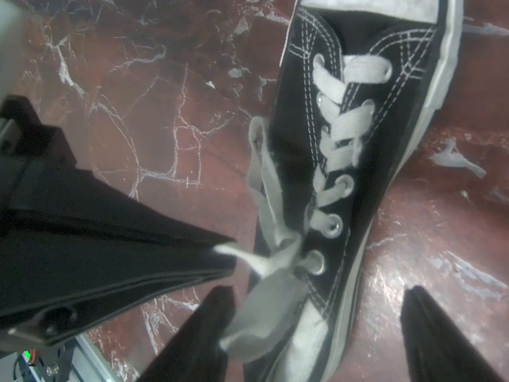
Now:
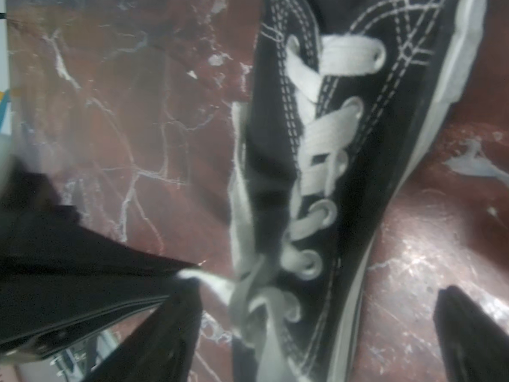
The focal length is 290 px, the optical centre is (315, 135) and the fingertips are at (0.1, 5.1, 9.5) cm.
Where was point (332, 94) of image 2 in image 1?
[354, 96]
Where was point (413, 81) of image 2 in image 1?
[411, 90]
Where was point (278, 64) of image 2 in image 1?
[303, 76]
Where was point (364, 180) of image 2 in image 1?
[373, 163]
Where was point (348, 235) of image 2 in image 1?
[358, 209]
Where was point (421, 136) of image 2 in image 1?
[415, 131]
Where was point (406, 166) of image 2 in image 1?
[403, 154]
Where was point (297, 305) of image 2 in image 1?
[322, 260]
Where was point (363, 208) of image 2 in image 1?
[372, 186]
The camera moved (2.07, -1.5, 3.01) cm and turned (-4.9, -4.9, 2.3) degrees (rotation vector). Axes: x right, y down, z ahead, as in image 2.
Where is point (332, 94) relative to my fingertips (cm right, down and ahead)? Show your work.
Match in image 1: (354, 96)
Lens distortion: small
With the camera's turn undone = (354, 96) rotated by (4.9, 4.9, -2.3) degrees = (378, 67)
Shift in x = 378 − 332 = 46 px
Pixels from centre = 378 − 315 = 63 px
Depth = (focal length × move right − pixels from centre × move ahead) ÷ shift = (290 × 2.07 − 63 × 3.01) ÷ 46 = (600.3 − 189.63) ÷ 46 = 410.67 ÷ 46 = 8.9 cm
Right of the camera = (x − centre x) × depth ÷ focal length = (332 − 315) × 8.9 ÷ 290 = 0.5 cm
Down from the camera = (y − centre y) × depth ÷ focal length = (94 − 135) × 8.9 ÷ 290 = -1.3 cm
Offset = (right, down, depth) − fingertips = (0.5, -1.3, 8.9) − (0.1, 5.1, 9.5) = (0.4, -6.4, -0.6) cm
Between the fingers? no
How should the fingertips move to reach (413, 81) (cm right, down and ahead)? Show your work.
Match in image 1: (411, 90)
Lens distortion: small
With the camera's turn undone = (411, 90) rotated by (4.9, 4.9, -2.3) degrees = (439, 58)
Shift in x = 439 − 413 = 26 px
Pixels from centre = 439 − 315 = 124 px
Depth = (focal length × move right − pixels from centre × move ahead) ÷ shift = (290 × 2.07 − 124 × 3.01) ÷ 26 = (600.3 − 373.24) ÷ 26 = 227.06 ÷ 26 = 8.7 cm
Right of the camera = (x − centre x) × depth ÷ focal length = (413 − 315) × 8.7 ÷ 290 = 2.9 cm
Down from the camera = (y − centre y) × depth ÷ focal length = (81 − 135) × 8.7 ÷ 290 = -1.6 cm
Offset = (right, down, depth) − fingertips = (2.9, -1.6, 8.7) − (0.1, 5.1, 9.5) = (2.8, -6.7, -0.8) cm
Between the fingers? no
